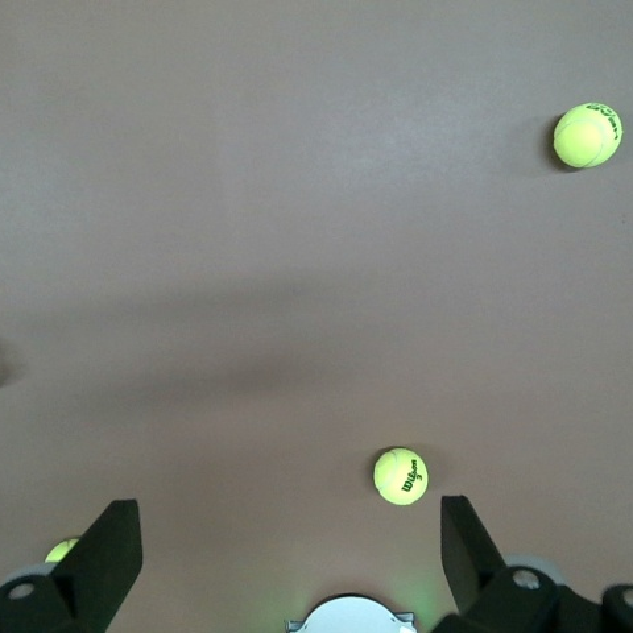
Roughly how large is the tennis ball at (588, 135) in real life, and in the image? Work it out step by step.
Physical size: about 6.5 cm
Edge pixels: (588, 103), (588, 166)
Size in pixels = 166 - 103 = 63 px
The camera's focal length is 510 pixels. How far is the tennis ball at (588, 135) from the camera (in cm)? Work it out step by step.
Distance = focal length * physical size / size in pixels = 510 * 6.5 / 63 = 52.6 cm
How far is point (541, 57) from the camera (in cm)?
56.5
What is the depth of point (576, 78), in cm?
56.9
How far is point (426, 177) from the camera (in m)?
0.598
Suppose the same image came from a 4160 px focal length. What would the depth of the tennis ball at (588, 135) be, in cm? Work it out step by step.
Distance = focal length * physical size / size in pixels = 4160 * 6.5 / 63 = 429.2 cm
